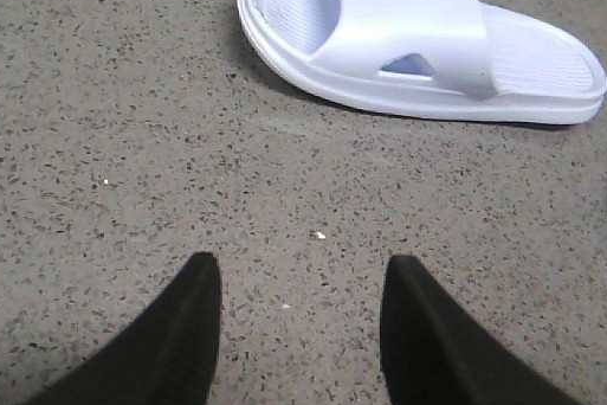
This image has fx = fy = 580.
The strap located at (405,7), left or right of the fingertips, and how much (cm)? A rough figure will do. right by 5 centimetres
remaining end effector advance to the strap located at (405,7) (cm)? A rough figure will do. 20 centimetres
